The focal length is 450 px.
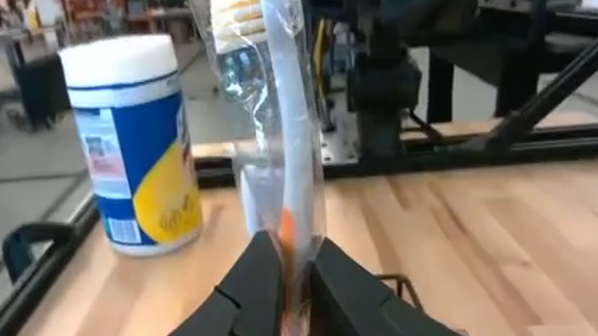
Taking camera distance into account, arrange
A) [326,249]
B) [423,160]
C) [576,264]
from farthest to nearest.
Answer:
1. [423,160]
2. [576,264]
3. [326,249]

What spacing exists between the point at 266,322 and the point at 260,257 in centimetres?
2.6

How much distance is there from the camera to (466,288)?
33.9 cm

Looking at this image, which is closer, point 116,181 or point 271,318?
point 271,318

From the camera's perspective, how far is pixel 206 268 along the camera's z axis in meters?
0.38

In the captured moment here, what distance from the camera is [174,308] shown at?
332 millimetres

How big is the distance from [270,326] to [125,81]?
334 mm

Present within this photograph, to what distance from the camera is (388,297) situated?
74 millimetres

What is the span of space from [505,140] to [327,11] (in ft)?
0.92

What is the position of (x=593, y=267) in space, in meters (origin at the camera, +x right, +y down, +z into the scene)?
(0.215, 0.074, 0.355)

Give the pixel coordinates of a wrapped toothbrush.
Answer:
(266, 74)

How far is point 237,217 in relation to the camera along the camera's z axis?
1.520ft

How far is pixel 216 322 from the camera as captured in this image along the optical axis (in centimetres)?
6.3

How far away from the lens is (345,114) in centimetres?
54.8

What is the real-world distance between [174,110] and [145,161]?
0.05 metres

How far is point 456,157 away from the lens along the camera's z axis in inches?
21.34

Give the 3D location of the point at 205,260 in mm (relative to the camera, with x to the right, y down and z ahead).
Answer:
(-85, 83, 395)

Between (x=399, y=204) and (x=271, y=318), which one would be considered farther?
(x=399, y=204)
